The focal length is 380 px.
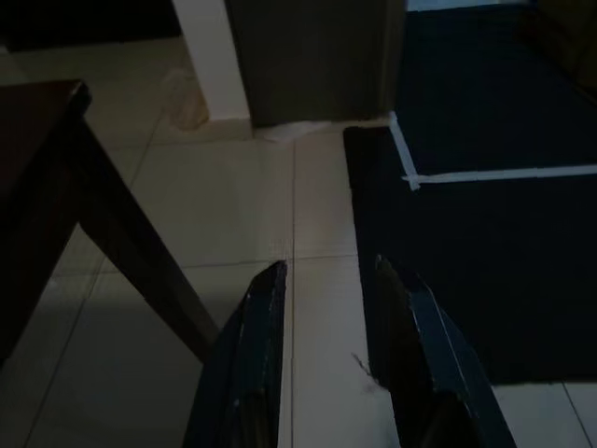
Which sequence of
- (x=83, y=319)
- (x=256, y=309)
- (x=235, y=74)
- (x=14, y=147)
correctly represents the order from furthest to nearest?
(x=235, y=74) > (x=83, y=319) > (x=14, y=147) > (x=256, y=309)

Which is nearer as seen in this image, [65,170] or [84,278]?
[65,170]

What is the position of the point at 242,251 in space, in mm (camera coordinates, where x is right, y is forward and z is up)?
(-155, 969, -71)

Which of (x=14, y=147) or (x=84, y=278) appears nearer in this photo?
(x=14, y=147)

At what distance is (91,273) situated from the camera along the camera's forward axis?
3.143 feet

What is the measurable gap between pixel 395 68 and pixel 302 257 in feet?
2.157

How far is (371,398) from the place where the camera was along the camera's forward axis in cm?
71.7

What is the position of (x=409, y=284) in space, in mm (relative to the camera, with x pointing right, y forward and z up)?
(25, 88, -14)

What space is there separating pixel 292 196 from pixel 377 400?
0.574 meters

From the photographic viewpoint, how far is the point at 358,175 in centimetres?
110.9

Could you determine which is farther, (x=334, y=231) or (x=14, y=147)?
(x=334, y=231)

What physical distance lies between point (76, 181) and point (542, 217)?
1.016 metres

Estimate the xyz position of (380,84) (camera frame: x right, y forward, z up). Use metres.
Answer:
(0.242, 1.191, 0.438)

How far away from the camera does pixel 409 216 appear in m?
0.996

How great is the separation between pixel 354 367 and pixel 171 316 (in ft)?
1.367

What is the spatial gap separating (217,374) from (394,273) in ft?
0.155

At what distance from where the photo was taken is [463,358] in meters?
0.071

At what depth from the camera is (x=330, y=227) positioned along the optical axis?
0.994 meters

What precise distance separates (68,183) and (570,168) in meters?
1.204

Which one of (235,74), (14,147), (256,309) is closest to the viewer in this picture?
(256,309)

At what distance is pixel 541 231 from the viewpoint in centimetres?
92.8

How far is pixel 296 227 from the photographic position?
3.293 ft

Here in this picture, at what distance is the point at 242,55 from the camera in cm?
110.3
